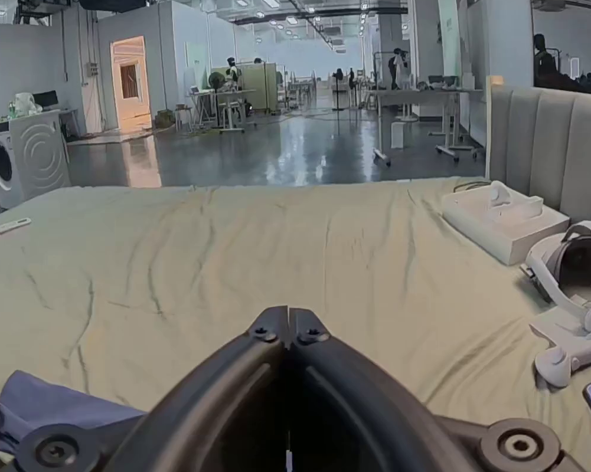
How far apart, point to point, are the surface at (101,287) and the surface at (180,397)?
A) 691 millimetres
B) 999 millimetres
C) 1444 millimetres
A
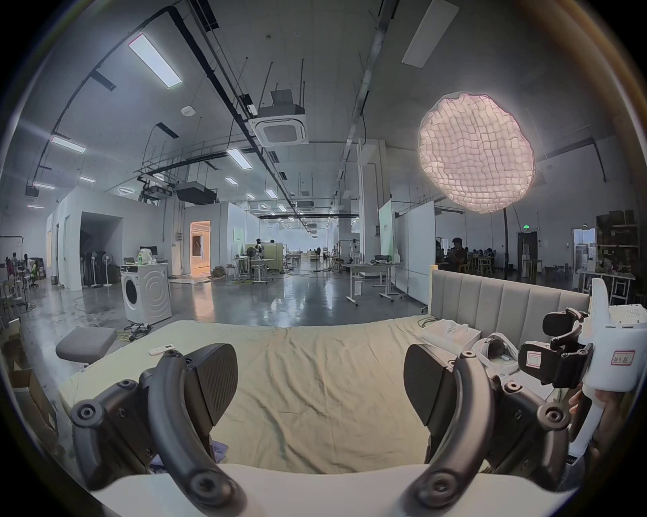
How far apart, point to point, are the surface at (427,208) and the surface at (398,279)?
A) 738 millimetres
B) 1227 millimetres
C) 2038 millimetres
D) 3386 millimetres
C
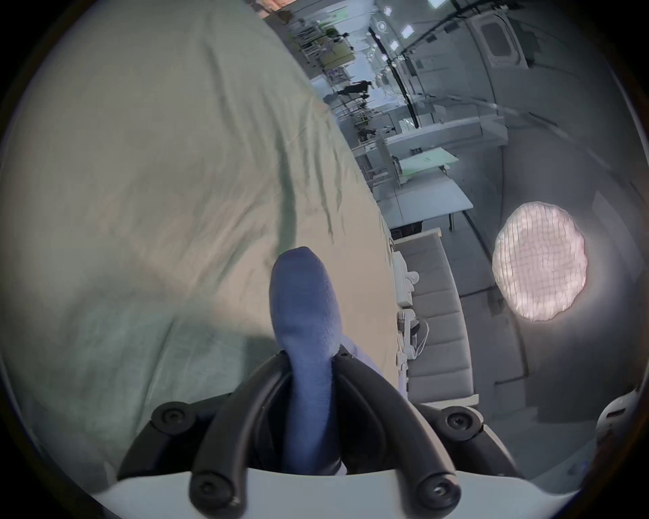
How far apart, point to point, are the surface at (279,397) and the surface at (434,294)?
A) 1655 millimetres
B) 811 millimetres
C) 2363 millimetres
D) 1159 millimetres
D
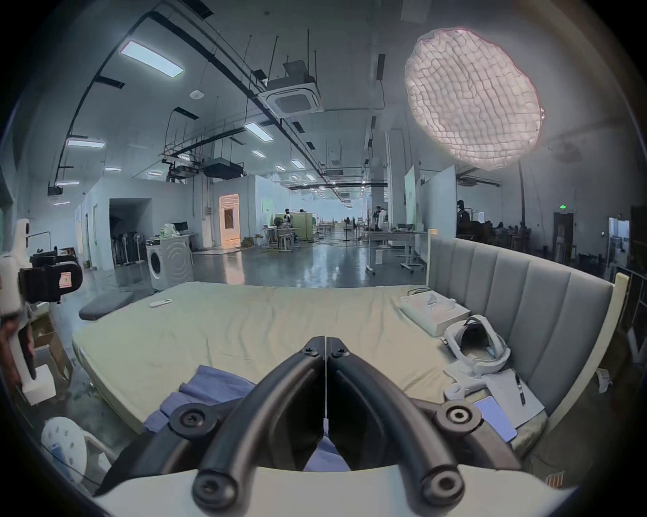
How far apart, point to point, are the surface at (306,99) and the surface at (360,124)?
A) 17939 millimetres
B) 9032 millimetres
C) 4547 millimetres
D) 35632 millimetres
C
